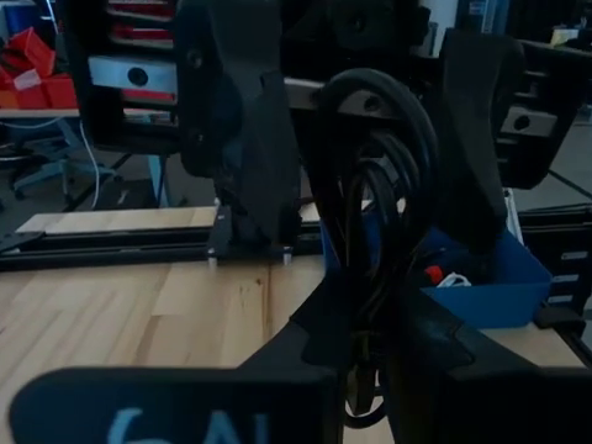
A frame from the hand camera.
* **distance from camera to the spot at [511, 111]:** 0.150 m.
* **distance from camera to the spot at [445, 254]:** 0.552 m.
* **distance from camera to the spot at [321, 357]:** 0.062 m.
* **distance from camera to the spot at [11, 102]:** 1.908 m.
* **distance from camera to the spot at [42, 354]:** 0.449 m.
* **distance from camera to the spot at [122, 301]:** 0.526 m.
